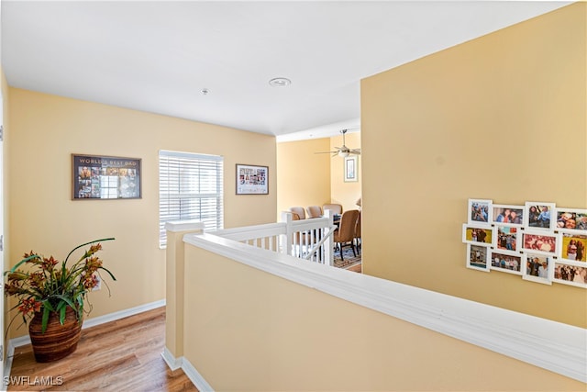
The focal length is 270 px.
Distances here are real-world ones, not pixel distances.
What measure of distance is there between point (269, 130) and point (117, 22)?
2.69 meters

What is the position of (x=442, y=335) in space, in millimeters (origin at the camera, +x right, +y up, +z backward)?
(411, -384, -738)

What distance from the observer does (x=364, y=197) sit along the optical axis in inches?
89.9

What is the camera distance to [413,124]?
1952 millimetres

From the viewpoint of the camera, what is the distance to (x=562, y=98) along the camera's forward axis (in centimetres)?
135

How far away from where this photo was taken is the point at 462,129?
1.71 m

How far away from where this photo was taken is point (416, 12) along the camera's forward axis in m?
1.39

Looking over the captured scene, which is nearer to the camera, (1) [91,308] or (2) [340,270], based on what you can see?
(2) [340,270]

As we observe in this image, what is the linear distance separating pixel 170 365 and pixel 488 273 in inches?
92.4

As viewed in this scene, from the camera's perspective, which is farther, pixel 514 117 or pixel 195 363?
pixel 195 363

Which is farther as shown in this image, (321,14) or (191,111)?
(191,111)

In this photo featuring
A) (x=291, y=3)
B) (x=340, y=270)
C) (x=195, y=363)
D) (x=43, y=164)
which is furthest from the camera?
(x=43, y=164)

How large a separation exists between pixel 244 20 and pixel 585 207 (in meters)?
1.96

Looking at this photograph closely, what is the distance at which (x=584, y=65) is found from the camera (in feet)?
4.21

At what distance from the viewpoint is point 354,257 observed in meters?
5.27

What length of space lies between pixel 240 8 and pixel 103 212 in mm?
2503

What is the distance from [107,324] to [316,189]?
5591 millimetres

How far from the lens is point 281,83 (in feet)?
7.47

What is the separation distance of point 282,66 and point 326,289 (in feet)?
5.36

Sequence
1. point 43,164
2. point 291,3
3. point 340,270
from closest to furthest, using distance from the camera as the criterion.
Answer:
1. point 340,270
2. point 291,3
3. point 43,164

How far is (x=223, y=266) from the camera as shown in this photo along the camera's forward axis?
1633 millimetres

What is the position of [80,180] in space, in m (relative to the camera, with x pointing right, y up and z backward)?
(-2.11, 0.15, -2.65)

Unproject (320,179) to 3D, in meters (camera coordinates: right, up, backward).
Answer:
(0.76, 0.46, -7.53)
